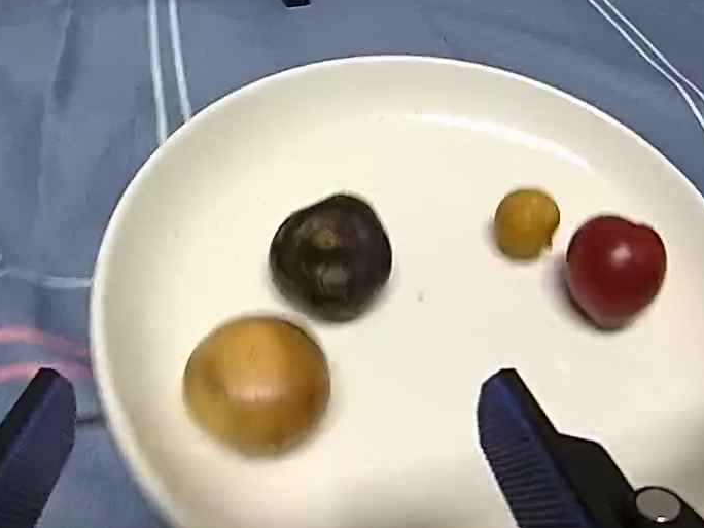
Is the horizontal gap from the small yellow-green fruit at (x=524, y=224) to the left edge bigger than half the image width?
yes
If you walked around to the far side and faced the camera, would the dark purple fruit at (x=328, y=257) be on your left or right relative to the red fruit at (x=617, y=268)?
right
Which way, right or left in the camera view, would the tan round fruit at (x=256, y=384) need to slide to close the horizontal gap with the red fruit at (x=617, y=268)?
right
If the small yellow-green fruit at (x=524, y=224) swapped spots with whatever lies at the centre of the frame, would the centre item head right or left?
right
